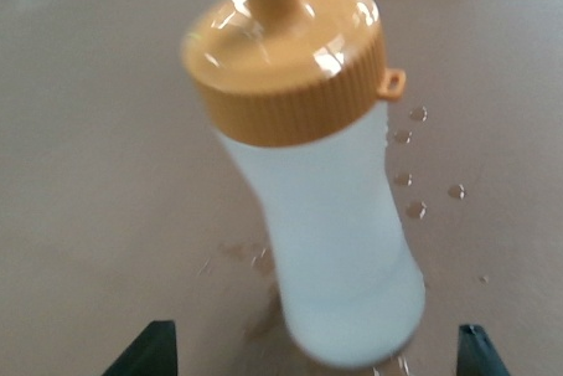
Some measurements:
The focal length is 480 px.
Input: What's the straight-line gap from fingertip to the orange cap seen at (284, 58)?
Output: Around 9.7cm.
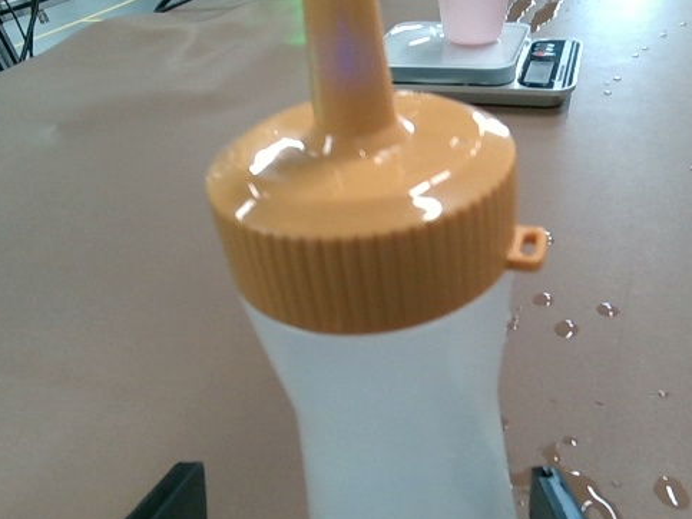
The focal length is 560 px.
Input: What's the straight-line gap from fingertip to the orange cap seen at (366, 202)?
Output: Around 11.4cm.
